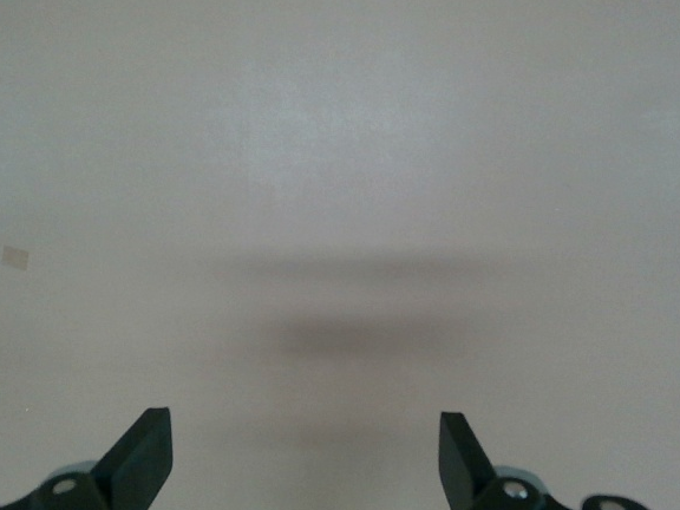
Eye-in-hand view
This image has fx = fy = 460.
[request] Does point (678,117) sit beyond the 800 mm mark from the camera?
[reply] Nope.
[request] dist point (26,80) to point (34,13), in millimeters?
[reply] About 72 mm.
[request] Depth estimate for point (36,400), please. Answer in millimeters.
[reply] About 563 mm.
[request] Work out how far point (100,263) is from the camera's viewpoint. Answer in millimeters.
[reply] About 538 mm.
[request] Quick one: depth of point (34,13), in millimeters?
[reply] About 496 mm.
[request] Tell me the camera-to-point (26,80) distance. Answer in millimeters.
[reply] About 507 mm.
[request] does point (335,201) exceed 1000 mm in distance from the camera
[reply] Nope.
